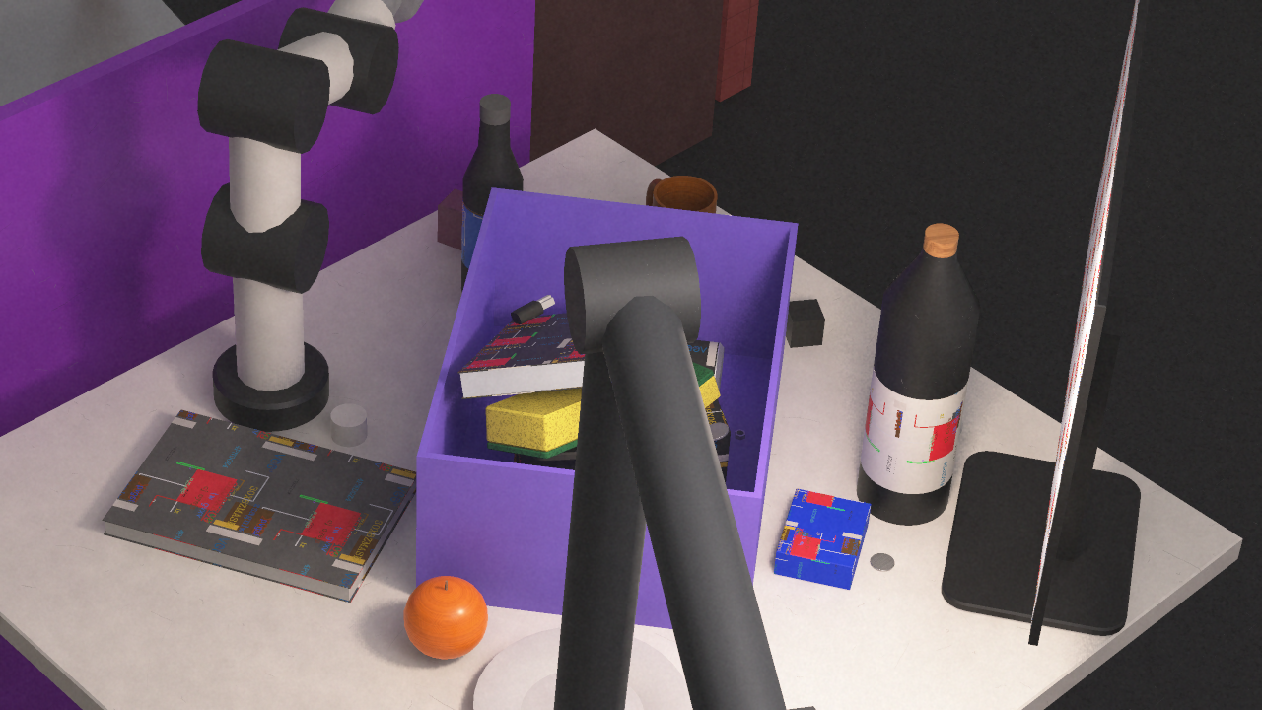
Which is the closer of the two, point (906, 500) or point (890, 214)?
point (906, 500)

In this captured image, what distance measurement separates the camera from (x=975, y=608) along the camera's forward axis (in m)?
2.570

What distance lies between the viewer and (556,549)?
2.496 metres

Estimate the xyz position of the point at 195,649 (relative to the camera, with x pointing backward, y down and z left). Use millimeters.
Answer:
(-2490, 259, 383)

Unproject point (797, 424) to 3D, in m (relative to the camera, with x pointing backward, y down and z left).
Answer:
(-2.766, 0.068, -0.162)

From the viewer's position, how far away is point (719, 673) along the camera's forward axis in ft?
5.460

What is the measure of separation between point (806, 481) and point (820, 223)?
67.59 inches

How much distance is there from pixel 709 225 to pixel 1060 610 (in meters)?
0.506

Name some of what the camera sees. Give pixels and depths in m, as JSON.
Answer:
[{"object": "sponge", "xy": [534, 423], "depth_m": 2.482}, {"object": "monitor", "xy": [1022, 484], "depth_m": 2.700}]

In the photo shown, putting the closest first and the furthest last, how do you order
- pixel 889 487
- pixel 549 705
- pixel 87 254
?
pixel 549 705, pixel 889 487, pixel 87 254

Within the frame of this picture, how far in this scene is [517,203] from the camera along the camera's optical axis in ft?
9.037

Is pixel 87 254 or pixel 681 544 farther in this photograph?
pixel 87 254

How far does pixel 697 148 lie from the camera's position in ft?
14.832

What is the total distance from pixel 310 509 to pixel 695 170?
1957 mm

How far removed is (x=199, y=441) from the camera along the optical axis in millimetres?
2674

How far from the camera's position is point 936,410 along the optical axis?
257.3 cm

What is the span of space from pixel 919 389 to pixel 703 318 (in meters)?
0.327

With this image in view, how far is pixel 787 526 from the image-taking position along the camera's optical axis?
8.562ft
